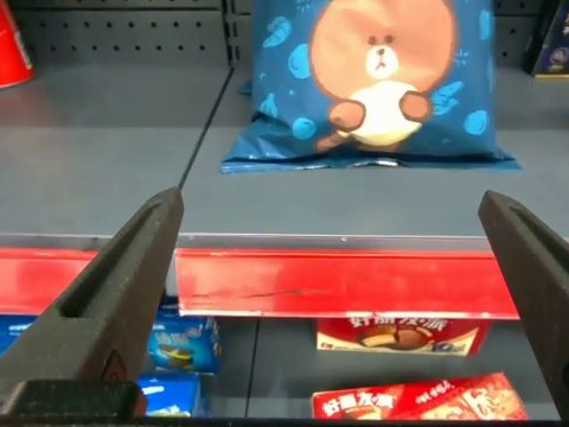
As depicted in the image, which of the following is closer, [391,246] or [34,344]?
[34,344]

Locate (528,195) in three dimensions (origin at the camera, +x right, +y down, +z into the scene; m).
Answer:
(0.163, -0.012, 0.247)

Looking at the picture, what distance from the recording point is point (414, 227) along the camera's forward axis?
22.8 centimetres

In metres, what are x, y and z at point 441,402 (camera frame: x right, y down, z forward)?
(0.184, 0.222, 0.439)

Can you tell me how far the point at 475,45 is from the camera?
0.227 meters

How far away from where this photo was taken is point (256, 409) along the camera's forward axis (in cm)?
54.7

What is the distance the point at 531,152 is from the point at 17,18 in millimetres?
521

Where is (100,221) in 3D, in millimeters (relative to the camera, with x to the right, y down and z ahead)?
(-112, 5, 241)

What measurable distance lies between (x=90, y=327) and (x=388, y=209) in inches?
7.77

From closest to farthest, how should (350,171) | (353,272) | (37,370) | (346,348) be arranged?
(37,370) < (353,272) < (350,171) < (346,348)

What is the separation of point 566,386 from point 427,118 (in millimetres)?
193

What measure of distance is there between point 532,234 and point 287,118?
0.570 feet

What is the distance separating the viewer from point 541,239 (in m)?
0.096

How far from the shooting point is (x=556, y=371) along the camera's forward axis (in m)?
0.082

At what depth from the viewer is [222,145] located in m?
0.306

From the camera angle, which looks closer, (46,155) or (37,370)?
(37,370)

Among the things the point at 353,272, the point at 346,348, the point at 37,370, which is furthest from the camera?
the point at 346,348

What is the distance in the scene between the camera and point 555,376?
8.2 cm

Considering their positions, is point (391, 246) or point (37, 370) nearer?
point (37, 370)

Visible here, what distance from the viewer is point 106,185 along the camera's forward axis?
0.270m

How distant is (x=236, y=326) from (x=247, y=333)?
0.022 meters

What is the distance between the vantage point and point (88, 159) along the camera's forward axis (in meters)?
0.295

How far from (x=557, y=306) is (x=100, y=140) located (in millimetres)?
324
